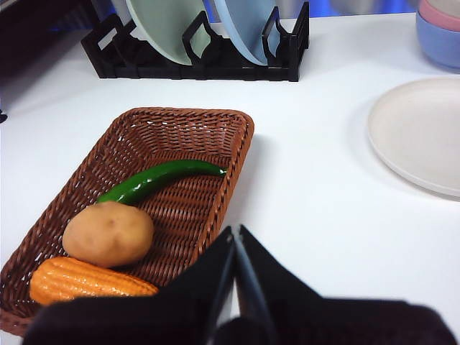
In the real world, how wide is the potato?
About 3.3 inches.
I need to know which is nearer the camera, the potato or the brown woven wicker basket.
The potato.
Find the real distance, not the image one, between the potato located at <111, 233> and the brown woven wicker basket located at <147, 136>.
About 7.6 inches.
